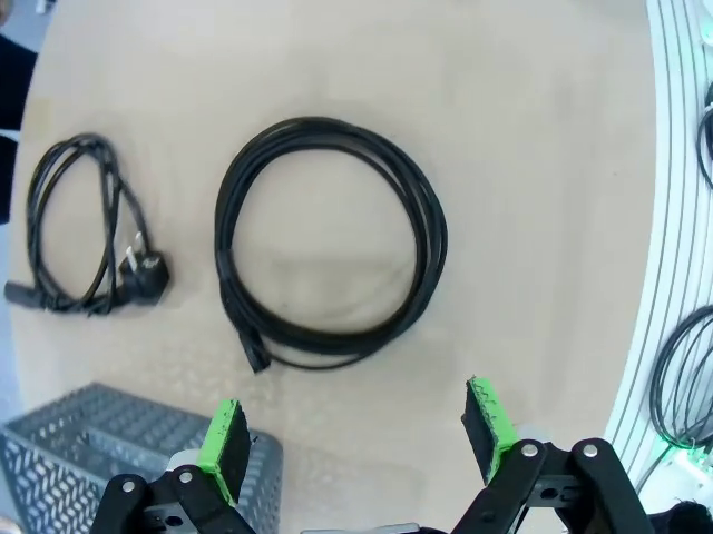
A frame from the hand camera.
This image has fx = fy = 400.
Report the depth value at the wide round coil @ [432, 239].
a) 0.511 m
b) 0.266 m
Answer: b
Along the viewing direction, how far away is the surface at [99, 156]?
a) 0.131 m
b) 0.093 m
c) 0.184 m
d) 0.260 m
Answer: d
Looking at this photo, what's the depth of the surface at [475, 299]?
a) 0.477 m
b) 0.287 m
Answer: b
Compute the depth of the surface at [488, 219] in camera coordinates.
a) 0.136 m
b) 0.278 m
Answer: b
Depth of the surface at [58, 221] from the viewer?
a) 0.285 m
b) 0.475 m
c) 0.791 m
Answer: a
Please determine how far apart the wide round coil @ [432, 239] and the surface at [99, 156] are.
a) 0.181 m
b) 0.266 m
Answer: b
